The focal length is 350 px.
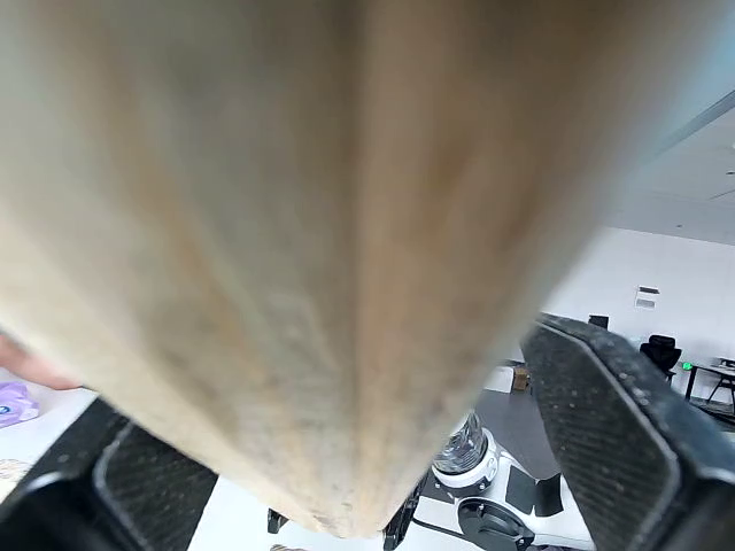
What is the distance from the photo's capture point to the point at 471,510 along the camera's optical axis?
0.342 metres

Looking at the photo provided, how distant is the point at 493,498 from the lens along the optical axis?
0.349m

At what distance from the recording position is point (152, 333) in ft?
0.216

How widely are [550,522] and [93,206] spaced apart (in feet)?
1.438

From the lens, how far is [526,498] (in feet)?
1.169

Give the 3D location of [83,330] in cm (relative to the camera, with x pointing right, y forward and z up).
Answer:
(-5.9, 7.0, -0.6)

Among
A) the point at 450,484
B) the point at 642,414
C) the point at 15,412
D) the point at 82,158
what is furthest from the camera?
the point at 15,412

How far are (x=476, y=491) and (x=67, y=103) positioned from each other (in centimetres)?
39.7

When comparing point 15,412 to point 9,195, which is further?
point 15,412

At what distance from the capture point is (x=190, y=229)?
72mm

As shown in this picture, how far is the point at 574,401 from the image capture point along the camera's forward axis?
7.0 cm

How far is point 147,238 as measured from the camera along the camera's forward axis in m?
0.071

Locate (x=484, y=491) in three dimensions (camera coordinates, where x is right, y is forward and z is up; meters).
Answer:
(0.104, 0.351, -0.194)

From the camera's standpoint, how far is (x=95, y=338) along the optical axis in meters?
0.068

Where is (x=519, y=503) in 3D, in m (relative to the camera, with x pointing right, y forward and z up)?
(0.140, 0.353, -0.207)

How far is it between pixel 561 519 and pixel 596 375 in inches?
15.25

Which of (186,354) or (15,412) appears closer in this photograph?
(186,354)

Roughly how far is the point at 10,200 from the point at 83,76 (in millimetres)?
34

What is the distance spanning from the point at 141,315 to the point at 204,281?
13mm

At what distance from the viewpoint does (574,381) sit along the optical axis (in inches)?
2.78

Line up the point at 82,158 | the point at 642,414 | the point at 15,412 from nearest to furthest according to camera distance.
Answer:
1. the point at 642,414
2. the point at 82,158
3. the point at 15,412

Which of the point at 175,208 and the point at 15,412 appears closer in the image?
the point at 175,208

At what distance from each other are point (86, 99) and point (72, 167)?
1.8cm
